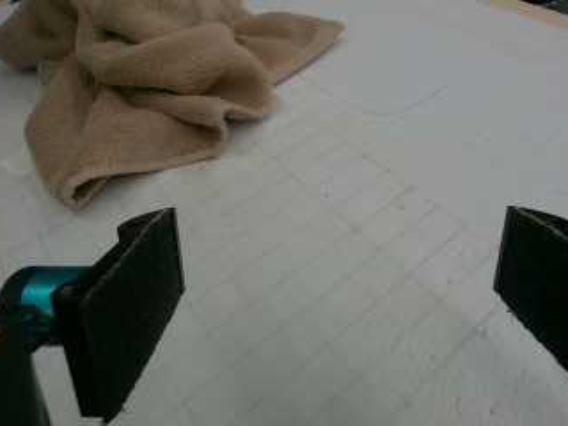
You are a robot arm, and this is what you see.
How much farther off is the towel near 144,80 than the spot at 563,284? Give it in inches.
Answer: 7.4
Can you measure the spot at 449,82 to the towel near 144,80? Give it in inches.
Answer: 9.0
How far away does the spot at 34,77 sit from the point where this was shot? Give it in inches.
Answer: 14.1
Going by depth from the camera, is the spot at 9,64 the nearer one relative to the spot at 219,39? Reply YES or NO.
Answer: NO
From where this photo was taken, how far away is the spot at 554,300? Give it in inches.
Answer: 3.1
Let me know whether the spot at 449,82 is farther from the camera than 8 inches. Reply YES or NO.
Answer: YES
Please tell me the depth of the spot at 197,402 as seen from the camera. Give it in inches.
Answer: 6.4
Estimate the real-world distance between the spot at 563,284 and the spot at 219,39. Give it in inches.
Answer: 10.3
